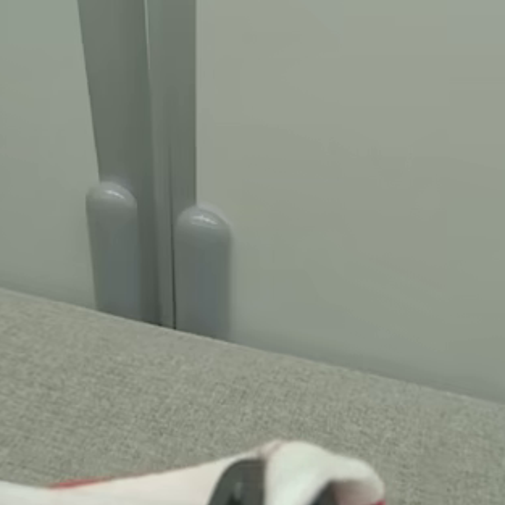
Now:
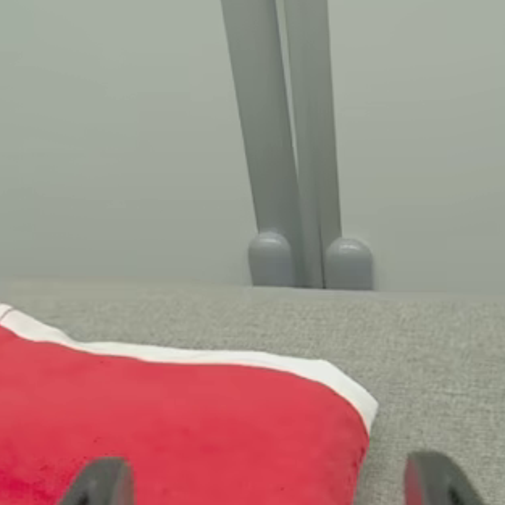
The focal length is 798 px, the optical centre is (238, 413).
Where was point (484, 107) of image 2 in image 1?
[374, 78]
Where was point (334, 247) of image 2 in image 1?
[187, 217]
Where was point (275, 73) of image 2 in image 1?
out of view
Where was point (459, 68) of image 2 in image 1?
[348, 24]
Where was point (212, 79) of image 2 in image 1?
out of view
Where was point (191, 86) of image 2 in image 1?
out of view
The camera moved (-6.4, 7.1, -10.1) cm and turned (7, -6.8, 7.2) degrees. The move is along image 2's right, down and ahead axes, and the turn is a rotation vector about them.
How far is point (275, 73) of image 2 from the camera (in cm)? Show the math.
In image 1: out of view, so can't triangulate
Depth by eye ≈ 59.2 cm
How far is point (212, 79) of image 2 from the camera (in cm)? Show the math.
In image 1: out of view, so can't triangulate
Depth by eye ≈ 61.0 cm
